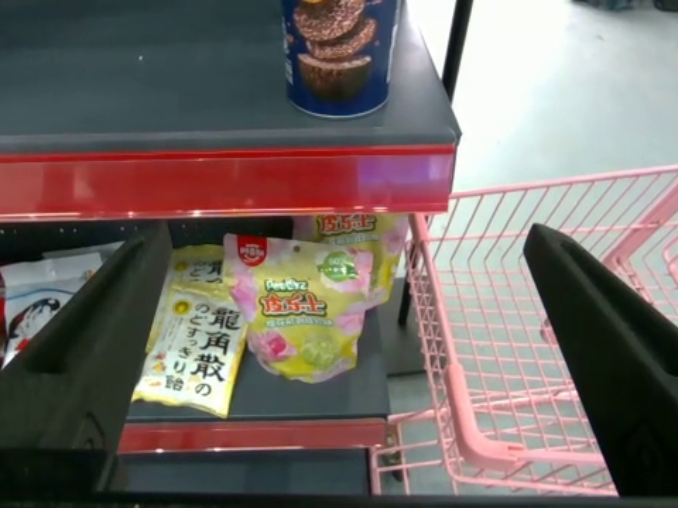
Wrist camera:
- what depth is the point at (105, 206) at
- approx. 263 mm
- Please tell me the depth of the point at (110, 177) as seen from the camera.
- approx. 257 mm
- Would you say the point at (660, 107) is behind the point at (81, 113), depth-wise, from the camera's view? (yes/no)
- yes
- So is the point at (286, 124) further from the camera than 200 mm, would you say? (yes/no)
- yes
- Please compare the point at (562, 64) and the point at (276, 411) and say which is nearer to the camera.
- the point at (276, 411)
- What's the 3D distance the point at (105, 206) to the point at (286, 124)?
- approx. 117 mm
